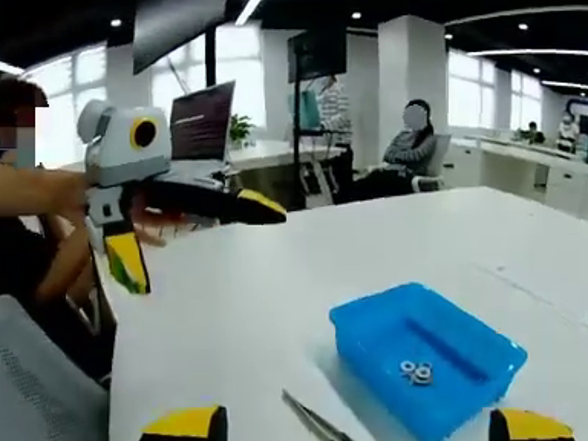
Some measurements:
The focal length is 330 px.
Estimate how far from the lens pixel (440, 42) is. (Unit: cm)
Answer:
381.7 cm
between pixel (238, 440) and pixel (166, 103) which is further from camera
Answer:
pixel (166, 103)
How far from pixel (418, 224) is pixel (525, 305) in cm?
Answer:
36.5 cm
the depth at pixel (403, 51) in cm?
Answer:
376.8 cm
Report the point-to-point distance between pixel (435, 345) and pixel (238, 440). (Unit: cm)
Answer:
23.0 cm
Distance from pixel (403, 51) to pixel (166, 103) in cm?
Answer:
319.8 cm
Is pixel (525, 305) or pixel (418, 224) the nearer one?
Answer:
pixel (525, 305)
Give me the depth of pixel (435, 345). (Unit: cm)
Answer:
31.0 cm
